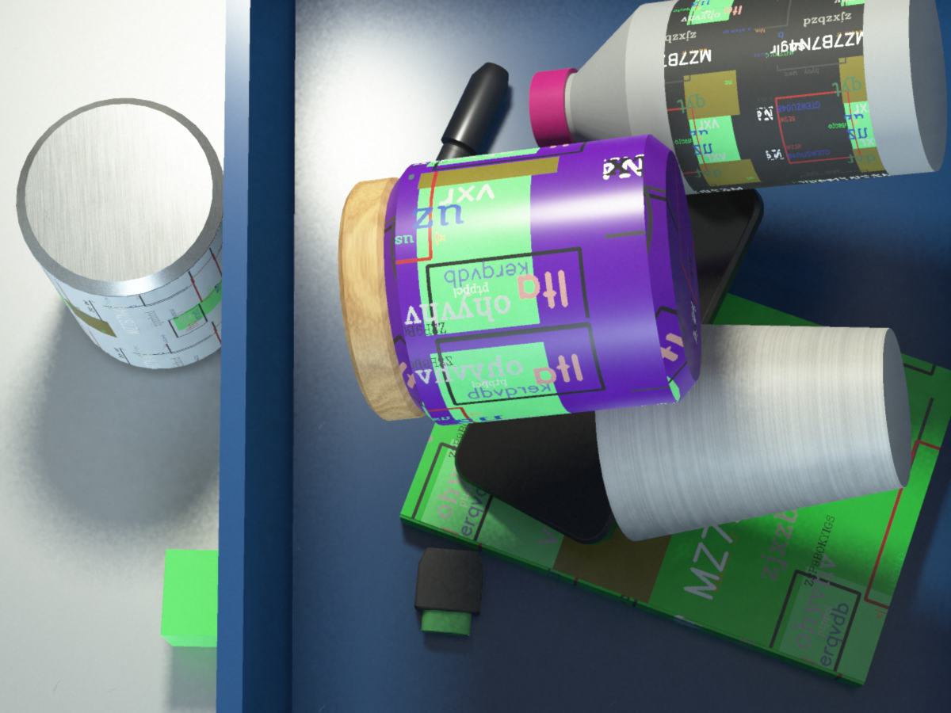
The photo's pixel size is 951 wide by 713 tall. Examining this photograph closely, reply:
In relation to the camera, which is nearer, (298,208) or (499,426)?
(499,426)

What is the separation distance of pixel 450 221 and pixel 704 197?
157 millimetres

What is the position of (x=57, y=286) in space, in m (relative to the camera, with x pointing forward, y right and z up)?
(0.787, -0.150, 0.025)

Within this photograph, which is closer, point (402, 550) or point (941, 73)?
point (941, 73)

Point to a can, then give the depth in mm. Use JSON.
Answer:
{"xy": [130, 228], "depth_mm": 767}

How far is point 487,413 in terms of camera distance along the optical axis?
697 mm

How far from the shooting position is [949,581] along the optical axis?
840 mm

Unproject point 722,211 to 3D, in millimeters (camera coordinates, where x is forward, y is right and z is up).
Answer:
(799, 90, 53)

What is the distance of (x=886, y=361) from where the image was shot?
2.368 ft

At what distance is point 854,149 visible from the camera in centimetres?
73.4

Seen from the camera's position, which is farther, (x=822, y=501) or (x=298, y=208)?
(x=298, y=208)

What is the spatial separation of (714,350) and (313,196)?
21.8cm

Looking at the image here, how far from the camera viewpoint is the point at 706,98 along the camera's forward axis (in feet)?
2.43

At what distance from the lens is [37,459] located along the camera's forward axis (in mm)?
859

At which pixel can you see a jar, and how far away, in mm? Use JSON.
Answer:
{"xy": [522, 284], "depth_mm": 666}

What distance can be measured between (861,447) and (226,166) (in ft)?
0.74

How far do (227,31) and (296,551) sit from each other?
0.22 m

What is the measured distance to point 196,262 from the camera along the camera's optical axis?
76.9cm

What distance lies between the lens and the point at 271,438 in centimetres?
77.0
